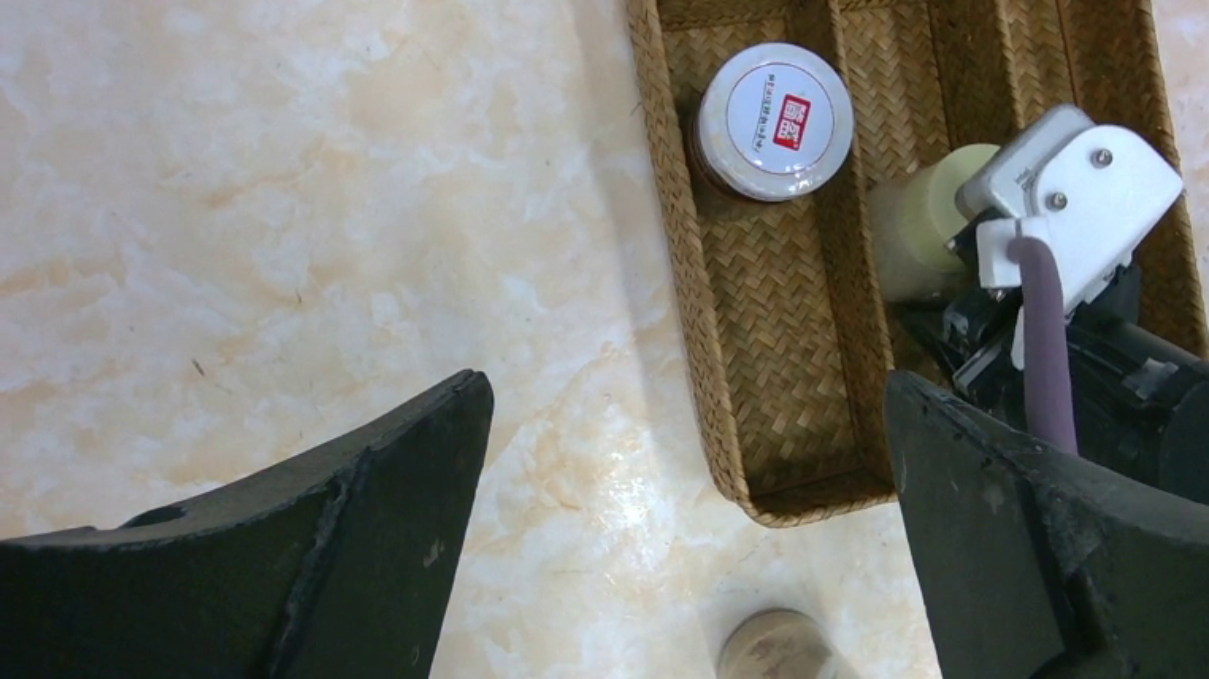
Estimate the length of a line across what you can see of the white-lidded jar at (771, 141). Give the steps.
True size ≈ 6.2 cm
Endpoints: (753, 46), (783, 200)
Size in pixels = √((783 - 753)² + (200 - 46)²) = 157 px
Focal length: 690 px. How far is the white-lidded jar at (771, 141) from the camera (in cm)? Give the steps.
Distance from the camera = focal length · true size / size in pixels = 690 · 6.2 / 157 = 27.2 cm
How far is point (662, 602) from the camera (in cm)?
36.2
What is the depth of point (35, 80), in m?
0.314
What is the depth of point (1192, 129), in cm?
41.4
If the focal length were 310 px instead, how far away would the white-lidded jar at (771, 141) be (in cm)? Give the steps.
Distance from the camera = focal length · true size / size in pixels = 310 · 6.2 / 157 = 12.2 cm
